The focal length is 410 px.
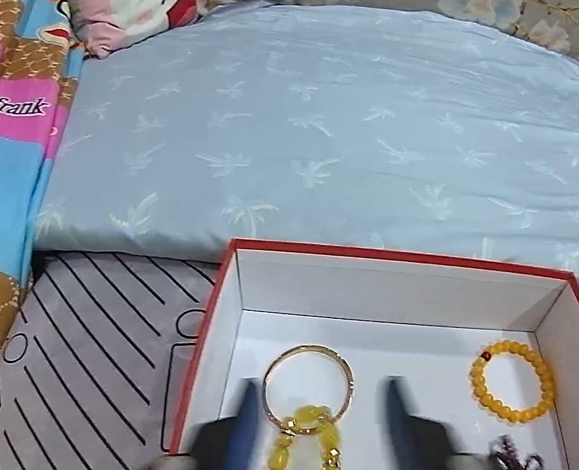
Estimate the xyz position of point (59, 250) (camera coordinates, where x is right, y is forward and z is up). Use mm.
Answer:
(-195, 310, -8)

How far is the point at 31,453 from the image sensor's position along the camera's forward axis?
18.9cm

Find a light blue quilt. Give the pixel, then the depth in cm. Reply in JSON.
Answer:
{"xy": [387, 140], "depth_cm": 40.5}

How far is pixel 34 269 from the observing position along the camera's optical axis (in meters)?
0.314

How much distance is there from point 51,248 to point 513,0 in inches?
41.44

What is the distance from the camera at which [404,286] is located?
25.1 centimetres

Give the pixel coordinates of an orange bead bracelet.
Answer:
(511, 390)

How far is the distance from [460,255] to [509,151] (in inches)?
8.54

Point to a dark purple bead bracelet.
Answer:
(517, 461)

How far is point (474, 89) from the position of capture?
22.55 inches

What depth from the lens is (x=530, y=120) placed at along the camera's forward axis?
0.507 meters

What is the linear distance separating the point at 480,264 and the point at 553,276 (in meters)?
0.056

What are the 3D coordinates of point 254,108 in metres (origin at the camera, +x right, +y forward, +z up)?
(-0.040, 0.447, 0.142)

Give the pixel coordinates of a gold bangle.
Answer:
(309, 381)

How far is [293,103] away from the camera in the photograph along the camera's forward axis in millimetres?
464

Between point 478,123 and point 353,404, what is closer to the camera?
point 353,404

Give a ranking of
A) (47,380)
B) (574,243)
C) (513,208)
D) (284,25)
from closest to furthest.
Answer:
(47,380) < (574,243) < (513,208) < (284,25)

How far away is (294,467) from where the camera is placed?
0.647 ft

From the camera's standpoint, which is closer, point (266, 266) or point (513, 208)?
point (266, 266)

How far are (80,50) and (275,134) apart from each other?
0.454m

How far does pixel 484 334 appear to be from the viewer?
265 millimetres
